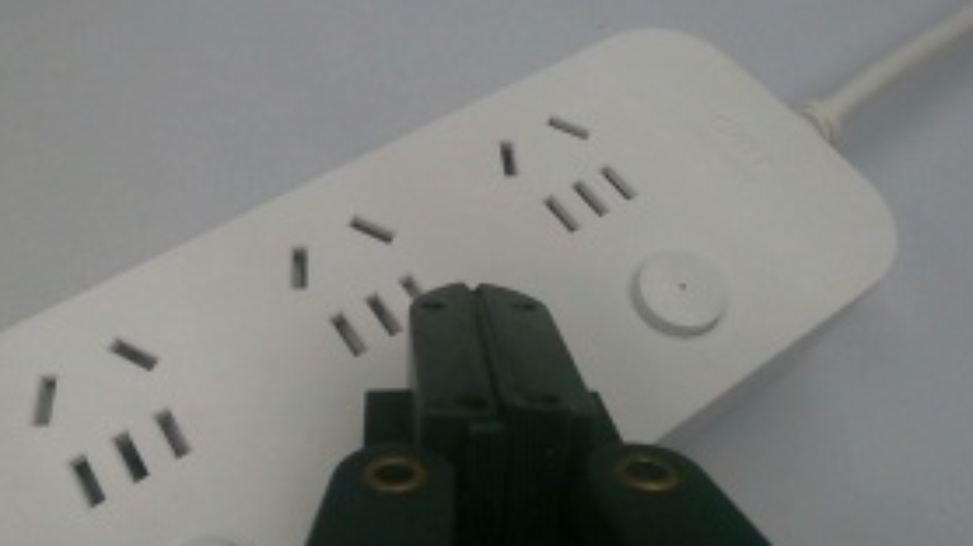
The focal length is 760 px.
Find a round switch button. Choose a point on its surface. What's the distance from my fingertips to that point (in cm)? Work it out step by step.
Where the fingertips would meet: at (447, 348), depth: about 11.2 cm
Round switch button: at (680, 292), depth: about 12.1 cm
Forward = object depth - fingertip depth = 12.1 - 11.2 = 0.9 cm
Right of the fingertips: about 3.8 cm
Down from the fingertips: about -0.8 cm
Distance = sqrt(forward^2 + right^2 + down^2) = sqrt(0.9^2 + 3.8^2 + (-0.8)^2) = 4.0 cm
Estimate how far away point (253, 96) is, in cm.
18.1
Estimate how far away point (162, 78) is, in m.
0.18
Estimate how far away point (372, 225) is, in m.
0.13
